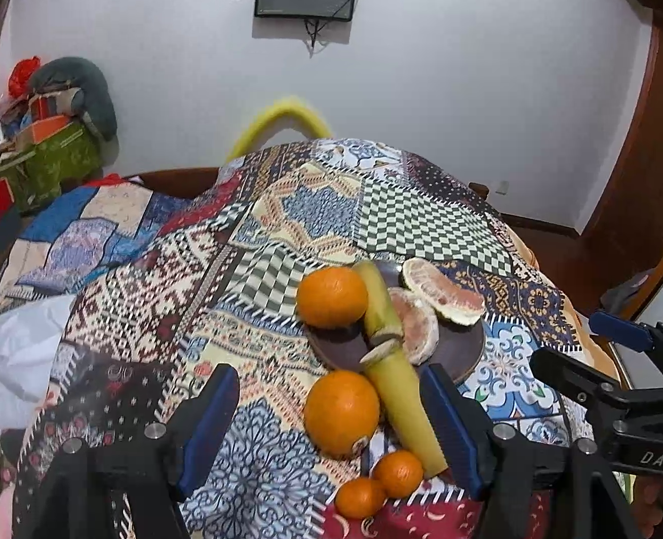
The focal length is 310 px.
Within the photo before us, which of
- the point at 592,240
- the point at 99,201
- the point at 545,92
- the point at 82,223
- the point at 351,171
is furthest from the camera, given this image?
the point at 592,240

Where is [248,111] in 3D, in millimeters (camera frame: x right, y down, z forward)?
(-376, -729, 1262)

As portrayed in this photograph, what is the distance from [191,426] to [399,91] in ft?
4.95

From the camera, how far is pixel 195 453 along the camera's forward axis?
6.6cm

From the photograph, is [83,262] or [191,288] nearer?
[191,288]

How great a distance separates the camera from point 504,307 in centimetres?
36.3

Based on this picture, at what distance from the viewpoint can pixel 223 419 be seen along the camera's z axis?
8.9 cm

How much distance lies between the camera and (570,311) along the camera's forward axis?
15.10 inches

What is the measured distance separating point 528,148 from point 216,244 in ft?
5.89

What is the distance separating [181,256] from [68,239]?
22.74 inches

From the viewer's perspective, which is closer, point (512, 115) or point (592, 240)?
point (512, 115)

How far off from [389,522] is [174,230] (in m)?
0.53

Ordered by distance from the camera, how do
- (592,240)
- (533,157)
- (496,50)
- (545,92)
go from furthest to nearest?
(592,240)
(533,157)
(545,92)
(496,50)

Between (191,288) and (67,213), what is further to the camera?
(67,213)

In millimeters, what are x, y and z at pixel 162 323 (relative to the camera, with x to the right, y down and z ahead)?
(-168, 52, 274)

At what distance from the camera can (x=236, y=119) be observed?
128.1cm

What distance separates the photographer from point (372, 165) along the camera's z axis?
0.60m

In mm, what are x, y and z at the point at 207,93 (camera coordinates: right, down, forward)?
(-557, -806, 1171)

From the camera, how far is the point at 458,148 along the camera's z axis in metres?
1.46

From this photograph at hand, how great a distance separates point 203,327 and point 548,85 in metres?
1.91

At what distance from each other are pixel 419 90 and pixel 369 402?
4.786 ft

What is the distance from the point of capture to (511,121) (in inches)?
52.66

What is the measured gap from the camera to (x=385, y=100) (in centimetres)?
128.5
